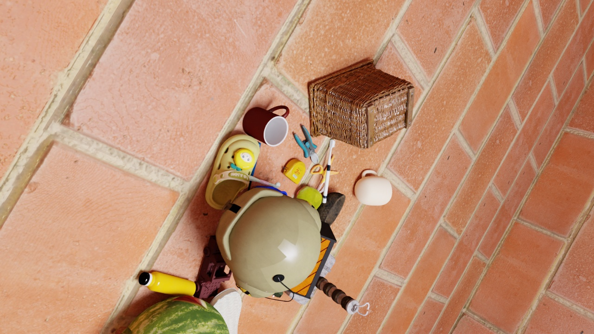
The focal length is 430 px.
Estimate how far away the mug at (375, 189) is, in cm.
139.7
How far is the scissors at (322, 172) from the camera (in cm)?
127.2
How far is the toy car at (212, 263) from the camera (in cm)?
107.3
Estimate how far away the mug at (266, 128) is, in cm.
100.3
